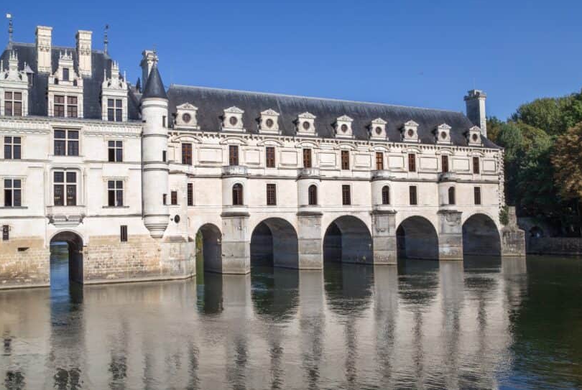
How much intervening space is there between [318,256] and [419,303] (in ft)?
51.8

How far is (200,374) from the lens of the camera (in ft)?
47.9

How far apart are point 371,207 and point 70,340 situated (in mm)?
30083

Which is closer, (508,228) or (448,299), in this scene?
(448,299)

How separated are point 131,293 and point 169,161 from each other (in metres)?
10.1

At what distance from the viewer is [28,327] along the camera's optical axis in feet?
68.9

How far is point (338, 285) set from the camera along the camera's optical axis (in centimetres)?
3425

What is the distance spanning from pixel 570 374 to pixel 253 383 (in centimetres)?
796

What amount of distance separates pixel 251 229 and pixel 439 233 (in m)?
17.1

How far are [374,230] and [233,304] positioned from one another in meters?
20.9

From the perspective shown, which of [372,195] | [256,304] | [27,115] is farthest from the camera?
[372,195]

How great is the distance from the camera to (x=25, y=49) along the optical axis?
114ft

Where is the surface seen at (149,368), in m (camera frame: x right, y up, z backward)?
(-3.79, -4.67, -15.20)

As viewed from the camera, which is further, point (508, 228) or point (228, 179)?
point (508, 228)

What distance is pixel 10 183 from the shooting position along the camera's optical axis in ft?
103

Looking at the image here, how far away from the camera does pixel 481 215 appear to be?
52018 millimetres

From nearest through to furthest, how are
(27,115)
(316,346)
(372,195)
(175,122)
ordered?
(316,346) → (27,115) → (175,122) → (372,195)

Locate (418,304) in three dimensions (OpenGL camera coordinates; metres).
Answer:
(5.85, -5.02, -26.53)

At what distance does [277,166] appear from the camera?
41956 mm

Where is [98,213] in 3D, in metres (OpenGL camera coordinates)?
(-11.35, -1.10, -33.36)

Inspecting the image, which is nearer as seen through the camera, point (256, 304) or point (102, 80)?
point (256, 304)

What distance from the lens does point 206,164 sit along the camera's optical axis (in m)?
39.3

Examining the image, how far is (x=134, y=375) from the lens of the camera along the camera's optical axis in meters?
14.6
